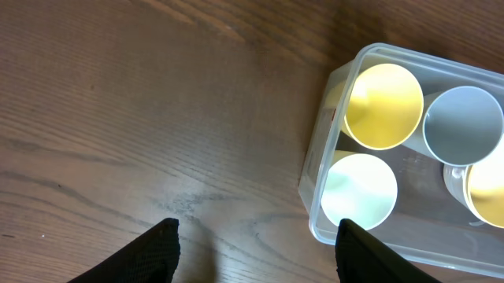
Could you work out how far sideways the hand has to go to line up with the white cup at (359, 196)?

0.102 m to the right.

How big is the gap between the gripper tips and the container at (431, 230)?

0.369 m.

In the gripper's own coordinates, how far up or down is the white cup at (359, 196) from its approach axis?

0.083 m down.

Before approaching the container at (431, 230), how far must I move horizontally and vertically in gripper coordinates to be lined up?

0.247 m to the right, 0.195 m down.

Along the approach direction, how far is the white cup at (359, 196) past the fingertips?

0.127 m.

